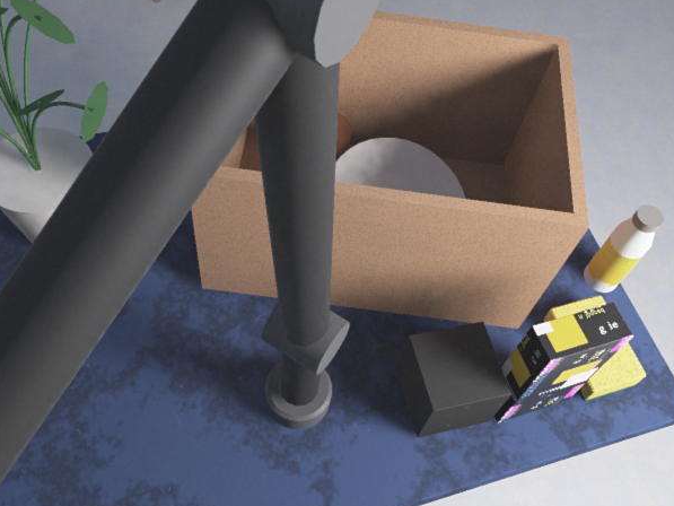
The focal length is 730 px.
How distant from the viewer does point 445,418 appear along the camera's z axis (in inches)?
29.39

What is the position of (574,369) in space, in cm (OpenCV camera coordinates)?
(23.4, 11.5, 71.3)

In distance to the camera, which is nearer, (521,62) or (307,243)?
(307,243)

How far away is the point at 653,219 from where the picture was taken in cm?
79.9

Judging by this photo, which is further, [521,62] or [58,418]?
[521,62]

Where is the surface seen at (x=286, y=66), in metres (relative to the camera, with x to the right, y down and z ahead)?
(-0.020, -0.072, 0.280)

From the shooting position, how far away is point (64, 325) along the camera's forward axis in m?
0.270

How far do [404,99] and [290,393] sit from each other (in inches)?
15.73

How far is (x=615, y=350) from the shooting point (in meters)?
0.705

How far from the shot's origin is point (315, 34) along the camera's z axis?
257mm

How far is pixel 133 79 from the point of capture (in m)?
2.167

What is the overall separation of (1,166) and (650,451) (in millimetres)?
1539

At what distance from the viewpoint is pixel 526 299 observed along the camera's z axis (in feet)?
2.652

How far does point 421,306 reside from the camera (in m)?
0.845

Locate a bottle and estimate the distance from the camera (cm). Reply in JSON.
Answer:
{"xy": [623, 249], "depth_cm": 83.0}

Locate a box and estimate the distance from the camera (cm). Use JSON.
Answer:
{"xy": [451, 378], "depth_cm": 73.3}

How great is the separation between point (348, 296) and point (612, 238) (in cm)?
31.5

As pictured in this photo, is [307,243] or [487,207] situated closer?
[307,243]

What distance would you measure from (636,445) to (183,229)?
51.25 inches
